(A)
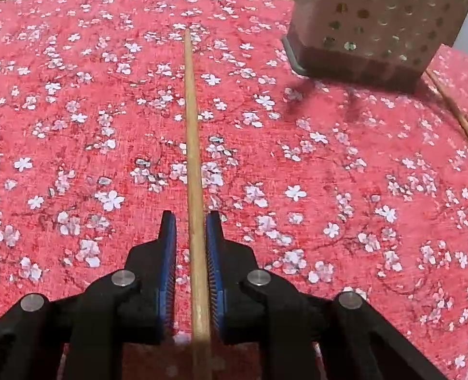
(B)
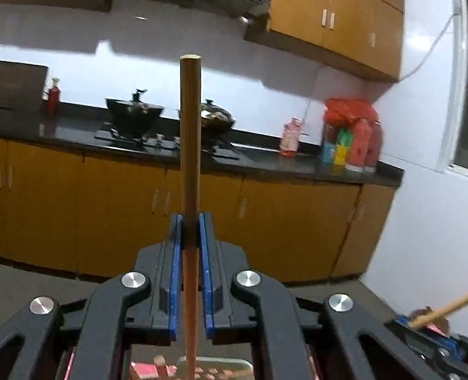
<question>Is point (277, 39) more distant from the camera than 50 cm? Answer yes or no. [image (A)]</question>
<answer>No</answer>
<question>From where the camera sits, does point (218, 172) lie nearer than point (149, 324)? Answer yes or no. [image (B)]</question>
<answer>No</answer>
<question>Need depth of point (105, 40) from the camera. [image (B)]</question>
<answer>It's about 150.5 cm away.</answer>
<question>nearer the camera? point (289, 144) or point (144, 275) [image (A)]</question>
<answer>Closer: point (144, 275)</answer>
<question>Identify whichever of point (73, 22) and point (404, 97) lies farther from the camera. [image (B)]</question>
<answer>That would be point (404, 97).</answer>
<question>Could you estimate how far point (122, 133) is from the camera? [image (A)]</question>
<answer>Point (122, 133) sits about 15.3 cm away.</answer>
